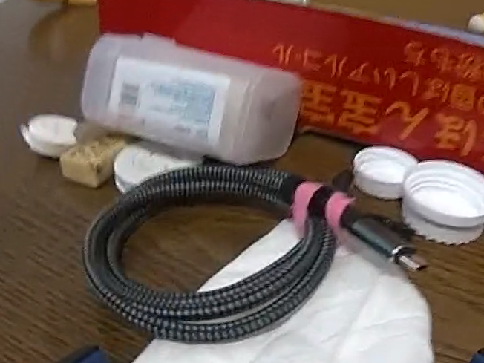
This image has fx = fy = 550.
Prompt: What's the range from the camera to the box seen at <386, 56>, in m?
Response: Approximately 0.232 m

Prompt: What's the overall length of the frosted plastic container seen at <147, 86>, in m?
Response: Approximately 0.096 m

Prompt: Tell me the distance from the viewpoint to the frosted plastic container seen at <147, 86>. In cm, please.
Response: Approximately 21.7 cm

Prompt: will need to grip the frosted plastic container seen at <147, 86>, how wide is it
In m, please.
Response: Approximately 0.042 m

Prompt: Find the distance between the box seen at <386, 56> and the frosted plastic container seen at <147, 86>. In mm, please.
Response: Approximately 103 mm

